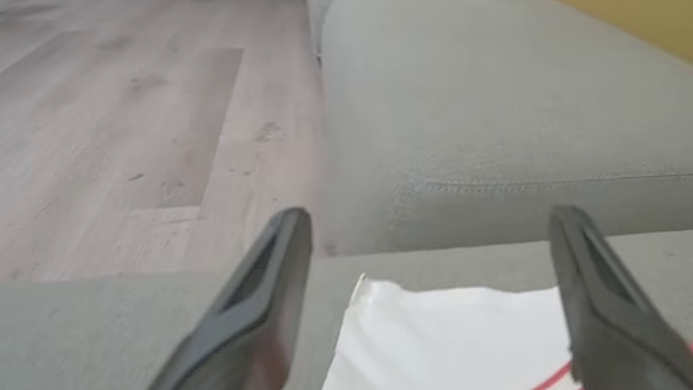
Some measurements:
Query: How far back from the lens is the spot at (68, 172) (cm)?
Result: 133.7 centimetres
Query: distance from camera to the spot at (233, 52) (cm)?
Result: 221.7 centimetres
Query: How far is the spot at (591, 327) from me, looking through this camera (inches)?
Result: 3.1 inches
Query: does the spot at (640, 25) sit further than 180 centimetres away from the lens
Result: No
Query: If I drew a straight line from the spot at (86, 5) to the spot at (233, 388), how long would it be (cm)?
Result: 326.9 centimetres
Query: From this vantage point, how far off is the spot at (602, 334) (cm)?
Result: 7.8 centimetres
